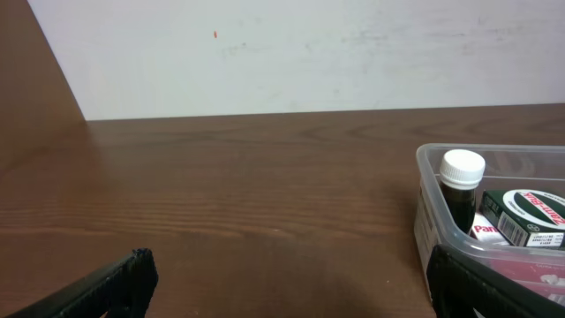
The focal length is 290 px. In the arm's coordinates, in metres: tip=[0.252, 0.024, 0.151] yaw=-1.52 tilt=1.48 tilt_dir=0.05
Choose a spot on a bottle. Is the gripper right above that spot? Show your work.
Bottle: at (462, 168)
Going straight down, the gripper lands: below the picture
Gap right in the picture ~ 0.134 m
Gap up in the picture ~ 0.118 m
Picture right, in the arm's axes = (cos(yaw), sin(yaw)) = (cos(-1.52), sin(-1.52)) = (0.051, -0.999)
Picture up, in the arm's axes = (-sin(yaw), cos(yaw)) = (0.999, 0.051)
Move = gap right * picture right + gap up * picture up = 0.134 * (0.051, -0.999) + 0.118 * (0.999, 0.051) = (0.125, -0.128) m
Target = tip + move = (0.252, 0.024) + (0.125, -0.128) = (0.377, -0.104) m
Length of the move = sqrt(0.125**2 + (-0.128)**2) = 0.179 m
Lined up (within 0.02 m)? 0.179 >= 0.02, so no
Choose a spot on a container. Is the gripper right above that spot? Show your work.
Container: at (524, 167)
Going straight down, the gripper lands: below the picture
Gap right in the picture ~ 0.228 m
Gap up in the picture ~ 0.166 m
Picture right, in the arm's axes = (cos(yaw), sin(yaw)) = (cos(-1.52), sin(-1.52)) = (0.051, -0.999)
Picture up, in the arm's axes = (-sin(yaw), cos(yaw)) = (0.999, 0.051)
Move = gap right * picture right + gap up * picture up = 0.228 * (0.051, -0.999) + 0.166 * (0.999, 0.051) = (0.177, -0.219) m
Target = tip + move = (0.252, 0.024) + (0.177, -0.219) = (0.429, -0.195) m
Length of the move = sqrt(0.177**2 + (-0.219)**2) = 0.282 m
Lined up (within 0.02 m)? 0.282 >= 0.02, so no
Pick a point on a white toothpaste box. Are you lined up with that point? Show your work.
White toothpaste box: at (485, 232)
Going straight down, the gripper lands: below the picture
Gap right in the picture ~ 0.176 m
Gap up in the picture ~ 0.120 m
Picture right, in the arm's axes = (cos(yaw), sin(yaw)) = (cos(-1.52), sin(-1.52)) = (0.051, -0.999)
Picture up, in the arm's axes = (-sin(yaw), cos(yaw)) = (0.999, 0.051)
Move = gap right * picture right + gap up * picture up = 0.176 * (0.051, -0.999) + 0.120 * (0.999, 0.051) = (0.129, -0.170) m
Target = tip + move = (0.252, 0.024) + (0.129, -0.170) = (0.381, -0.146) m
Length of the move = sqrt(0.129**2 + (-0.170)**2) = 0.213 m
Lined up (within 0.02 m)? 0.213 >= 0.02, so no
